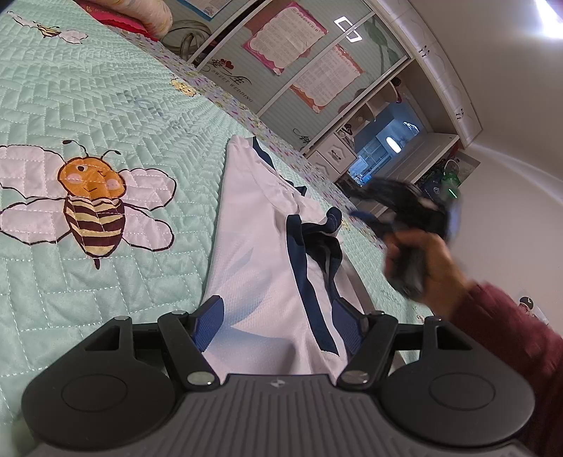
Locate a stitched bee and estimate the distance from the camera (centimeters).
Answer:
(92,207), 12.3 centimeters

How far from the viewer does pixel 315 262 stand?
1.072 ft

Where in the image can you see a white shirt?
[253,246]

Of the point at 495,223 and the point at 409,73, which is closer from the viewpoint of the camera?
the point at 495,223

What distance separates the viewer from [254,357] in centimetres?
13.9

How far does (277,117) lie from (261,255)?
88.30 inches

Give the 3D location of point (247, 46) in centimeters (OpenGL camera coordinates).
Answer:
(-25.7, 161.6, -176.9)

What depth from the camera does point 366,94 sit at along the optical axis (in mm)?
2131

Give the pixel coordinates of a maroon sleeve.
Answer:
(510,338)

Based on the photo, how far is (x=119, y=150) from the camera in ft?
0.59

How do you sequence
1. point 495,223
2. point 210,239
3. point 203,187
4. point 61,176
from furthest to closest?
point 495,223, point 203,187, point 210,239, point 61,176

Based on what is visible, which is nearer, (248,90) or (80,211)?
(80,211)

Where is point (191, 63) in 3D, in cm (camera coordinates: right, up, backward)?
(-73.1, 148.7, -177.7)

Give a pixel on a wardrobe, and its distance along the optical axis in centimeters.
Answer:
(299,60), 189.7 centimeters

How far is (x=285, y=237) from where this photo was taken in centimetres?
29.4

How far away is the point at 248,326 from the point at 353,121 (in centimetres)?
280.1

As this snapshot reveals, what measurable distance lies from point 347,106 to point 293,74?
0.60m

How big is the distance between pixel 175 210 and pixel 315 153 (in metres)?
2.39

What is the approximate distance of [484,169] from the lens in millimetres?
2159

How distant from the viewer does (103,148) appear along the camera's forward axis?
0.16m

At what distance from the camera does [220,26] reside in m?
1.62
